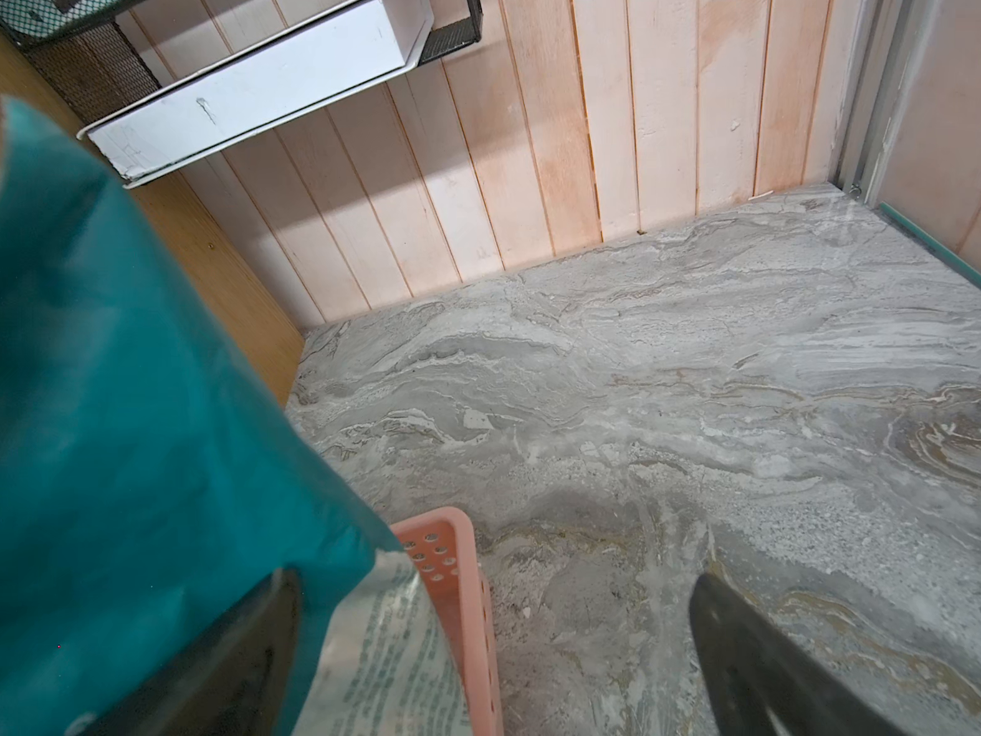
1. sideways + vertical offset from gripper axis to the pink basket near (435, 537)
Left by 0.038 metres, down by 0.127 metres.
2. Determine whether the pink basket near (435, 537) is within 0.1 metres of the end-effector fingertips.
No.
